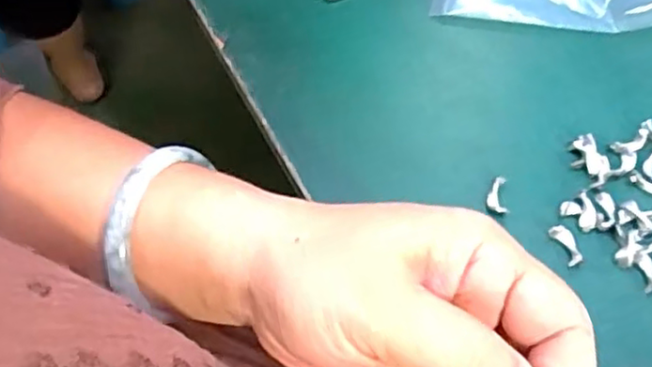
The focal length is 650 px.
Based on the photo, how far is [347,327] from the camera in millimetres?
180

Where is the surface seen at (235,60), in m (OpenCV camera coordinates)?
(-0.050, -0.068, 0.353)

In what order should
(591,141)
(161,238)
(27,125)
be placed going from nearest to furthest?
1. (161,238)
2. (27,125)
3. (591,141)

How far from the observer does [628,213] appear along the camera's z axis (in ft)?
0.97

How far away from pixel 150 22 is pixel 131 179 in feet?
3.75

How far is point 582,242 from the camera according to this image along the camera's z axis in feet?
0.96

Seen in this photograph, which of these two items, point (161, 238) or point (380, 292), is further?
point (161, 238)

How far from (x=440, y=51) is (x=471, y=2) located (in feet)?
0.12

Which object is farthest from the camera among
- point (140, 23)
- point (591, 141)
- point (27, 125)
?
point (140, 23)

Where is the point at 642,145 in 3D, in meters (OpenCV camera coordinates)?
(0.152, -0.019, 0.313)

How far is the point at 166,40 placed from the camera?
4.371 ft

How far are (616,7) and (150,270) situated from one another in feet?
0.92

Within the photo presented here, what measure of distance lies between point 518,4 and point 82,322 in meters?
0.29

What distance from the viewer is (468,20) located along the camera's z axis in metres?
0.36

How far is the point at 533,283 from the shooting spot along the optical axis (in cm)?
19.3

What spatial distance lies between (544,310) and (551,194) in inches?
4.87

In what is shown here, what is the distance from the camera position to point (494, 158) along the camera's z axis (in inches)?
12.41

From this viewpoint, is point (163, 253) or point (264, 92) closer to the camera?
point (163, 253)

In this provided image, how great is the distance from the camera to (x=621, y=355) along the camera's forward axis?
0.877 feet

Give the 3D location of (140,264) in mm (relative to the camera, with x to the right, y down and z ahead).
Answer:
(-66, 29, 235)

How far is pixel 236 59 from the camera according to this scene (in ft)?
1.16

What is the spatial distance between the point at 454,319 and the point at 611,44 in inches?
9.07

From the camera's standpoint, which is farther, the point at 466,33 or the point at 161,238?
the point at 466,33
